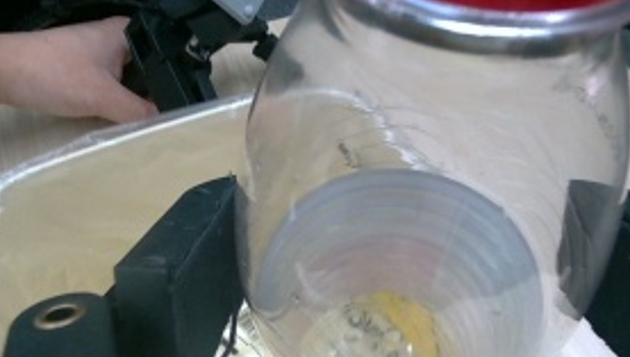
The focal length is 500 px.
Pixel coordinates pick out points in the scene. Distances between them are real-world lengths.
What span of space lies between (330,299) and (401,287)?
1.1 cm

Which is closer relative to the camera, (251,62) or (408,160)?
(408,160)

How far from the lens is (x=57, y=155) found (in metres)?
0.191

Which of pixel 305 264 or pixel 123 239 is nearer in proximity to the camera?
pixel 305 264

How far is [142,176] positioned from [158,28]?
138 millimetres

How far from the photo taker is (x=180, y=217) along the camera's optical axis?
0.270 ft

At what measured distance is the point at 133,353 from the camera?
7.1 cm

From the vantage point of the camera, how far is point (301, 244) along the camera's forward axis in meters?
0.071

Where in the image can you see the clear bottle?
(435, 185)

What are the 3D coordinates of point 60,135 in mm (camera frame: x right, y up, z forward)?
(-189, 32, 388)

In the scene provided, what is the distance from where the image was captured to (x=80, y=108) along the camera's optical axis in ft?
1.101

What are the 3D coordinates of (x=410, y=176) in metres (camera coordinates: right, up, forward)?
(0.012, 0.000, 0.061)

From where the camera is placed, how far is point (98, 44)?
0.337m

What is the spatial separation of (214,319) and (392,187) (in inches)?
1.52

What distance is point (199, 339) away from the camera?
7.6 cm

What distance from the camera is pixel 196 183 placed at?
22.9 cm

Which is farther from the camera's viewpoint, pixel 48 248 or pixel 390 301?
pixel 48 248
